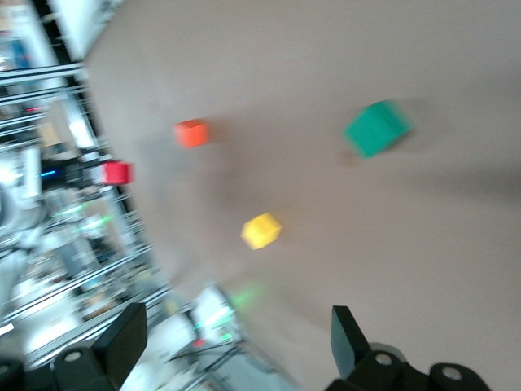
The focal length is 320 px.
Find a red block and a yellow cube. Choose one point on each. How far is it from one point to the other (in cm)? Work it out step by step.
Red block: pixel (118, 173), depth ~ 49.8 cm
Yellow cube: pixel (261, 231), depth ~ 68.2 cm
Offset across the image ~ 25.3 cm
Depth offset = 68.2 - 49.8 = 18.4 cm
Straight-line distance = sqrt(offset across the image**2 + depth offset**2) = sqrt(25.3**2 + 18.4**2) = 31.3 cm
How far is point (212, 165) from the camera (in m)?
0.818
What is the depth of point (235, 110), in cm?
64.9
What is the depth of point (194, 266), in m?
1.254
